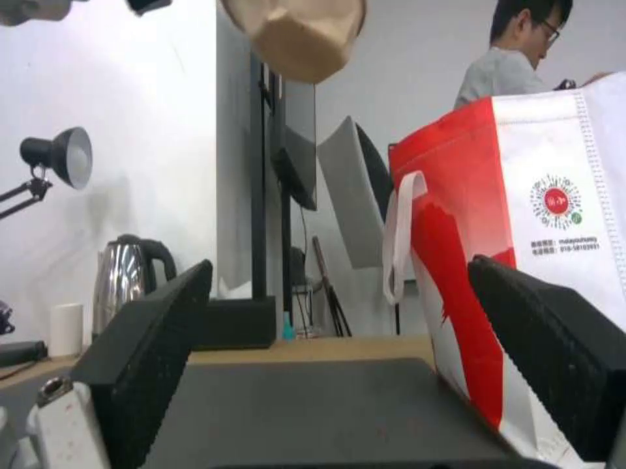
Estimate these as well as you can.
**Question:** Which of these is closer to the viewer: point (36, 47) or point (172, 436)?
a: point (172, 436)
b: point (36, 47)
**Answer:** a

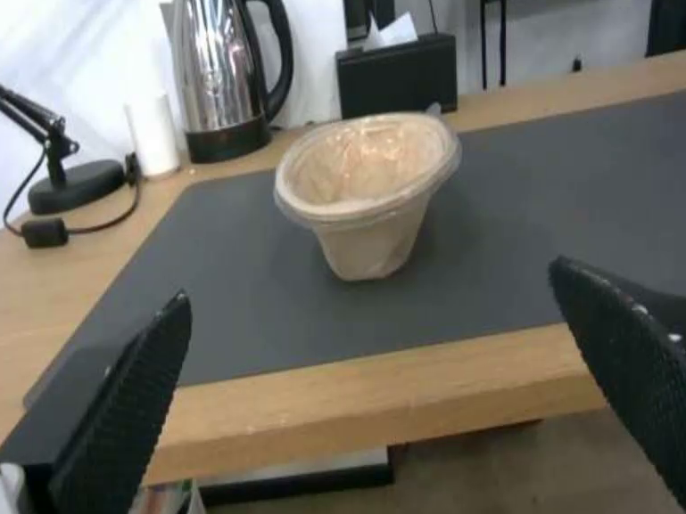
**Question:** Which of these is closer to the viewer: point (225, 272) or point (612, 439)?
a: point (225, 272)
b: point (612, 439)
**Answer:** a

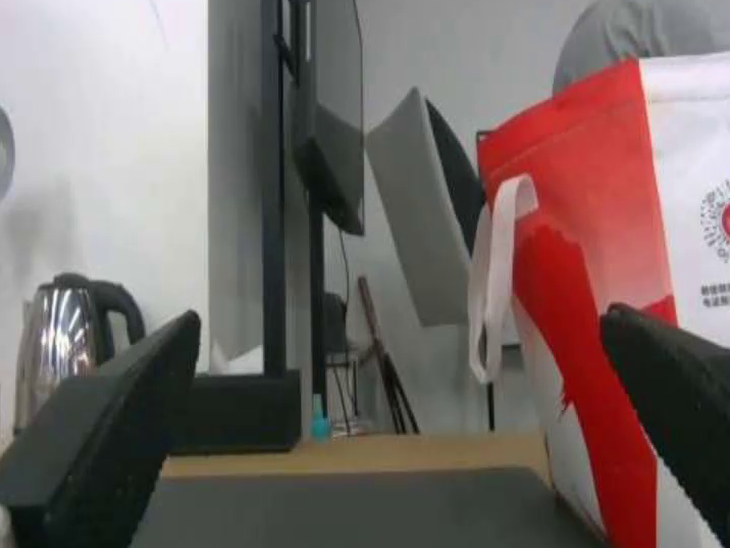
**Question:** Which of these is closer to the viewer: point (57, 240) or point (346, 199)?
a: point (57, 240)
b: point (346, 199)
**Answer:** a

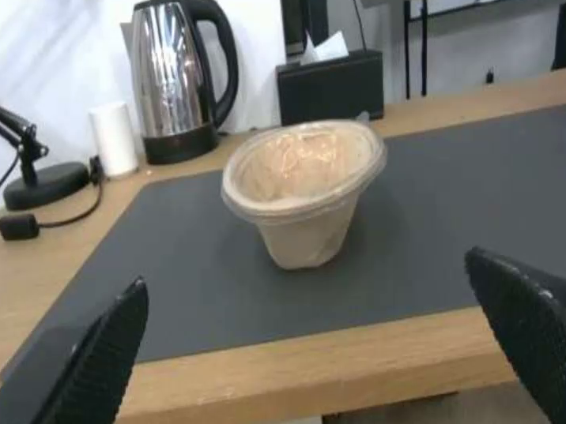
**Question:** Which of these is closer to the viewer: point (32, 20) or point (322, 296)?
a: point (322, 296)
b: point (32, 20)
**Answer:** a

